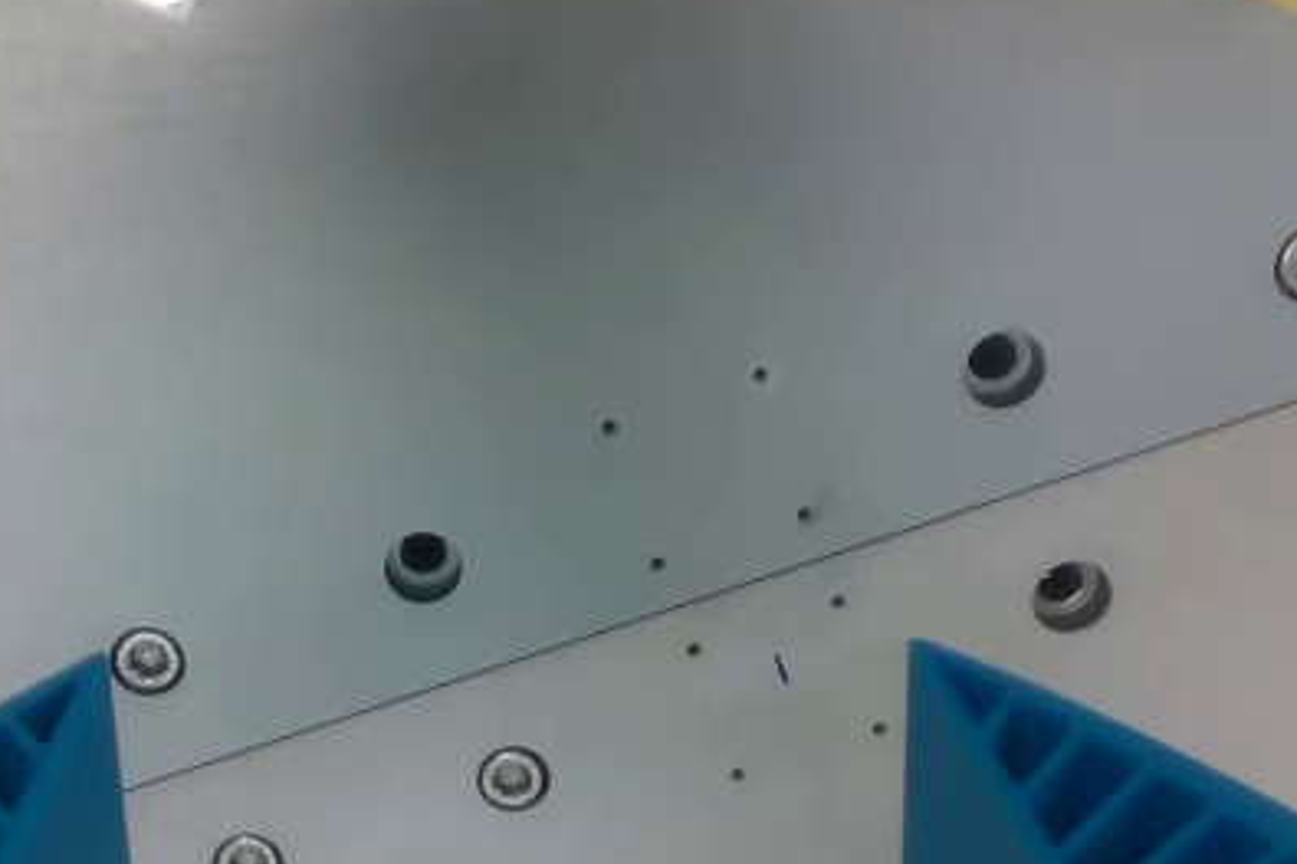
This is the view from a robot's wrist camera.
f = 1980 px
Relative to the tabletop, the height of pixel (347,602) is 0.0 inches.
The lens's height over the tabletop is 16.9 inches.
